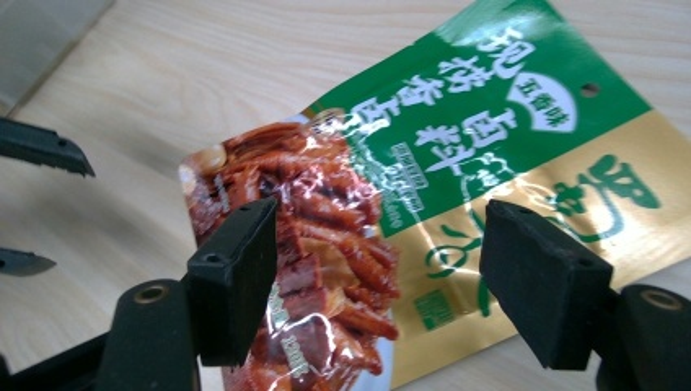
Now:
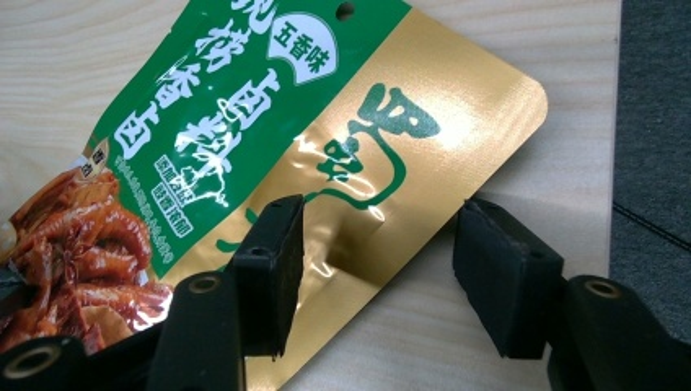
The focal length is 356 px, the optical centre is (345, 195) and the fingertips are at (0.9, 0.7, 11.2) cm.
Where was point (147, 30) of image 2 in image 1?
[380, 33]
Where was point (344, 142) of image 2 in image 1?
[572, 187]
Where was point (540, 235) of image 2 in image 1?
out of view
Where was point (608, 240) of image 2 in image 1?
out of view
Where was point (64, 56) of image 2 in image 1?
[291, 27]
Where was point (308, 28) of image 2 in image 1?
[553, 90]
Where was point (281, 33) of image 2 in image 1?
[524, 85]
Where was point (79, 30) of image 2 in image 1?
[309, 11]
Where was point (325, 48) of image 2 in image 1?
[566, 111]
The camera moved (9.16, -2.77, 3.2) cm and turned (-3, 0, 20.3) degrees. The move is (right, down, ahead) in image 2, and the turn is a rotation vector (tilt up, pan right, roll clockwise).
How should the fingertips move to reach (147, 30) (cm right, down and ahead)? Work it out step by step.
Match in image 1: (380, 33)
Lens distortion: small
Without the rotation = (380, 33) rotated by (3, 0, -20.3) degrees = (318, 8)
Parallax in x = 318 - 147 = 171 px
Pixels from centre = 318 - 345 = -27 px
Depth = (focal length · move right - pixels from centre · move ahead) / parallax = (356 · 9.16 - (-27) · 3.2) / 171 = (3260.96 - (-86.4)) / 171 = 3347.36 / 171 = 19.6 cm
Right of the camera ≈ -11.0 cm
Down from the camera ≈ -9.2 cm
From the fingertips = (right, down, depth) - fingertips = (-11.0, -9.2, 19.6) - (0.9, 0.7, 11.2) = (-11.9, -9.9, 8.4) cm
Between the fingers? no
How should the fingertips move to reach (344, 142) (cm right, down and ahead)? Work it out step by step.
Match in image 1: (572, 187)
Lens distortion: small
Without the rotation = (572, 187) rotated by (3, 0, -20.3) degrees = (554, 90)
Parallax in x = 554 - 344 = 210 px
Pixels from centre = 554 - 345 = 209 px
Depth = (focal length · move right - pixels from centre · move ahead) / parallax = (356 · 9.16 - 209 · 3.2) / 210 = (3260.96 - 668.8) / 210 = 2592.16 / 210 = 12.3 cm
Right of the camera = (x - centre x) · depth / focal length = (344 - 345) · 12.3 / 356 = 0.0 cm
Down from the camera = (y - centre y) · depth / focal length = (142 - 195) · 12.3 / 356 = -1.8 cm
From the fingertips = (right, down, depth) - fingertips = (0.0, -1.8, 12.3) - (0.9, 0.7, 11.2) = (-0.9, -2.5, 1.1) cm
Between the fingers? no
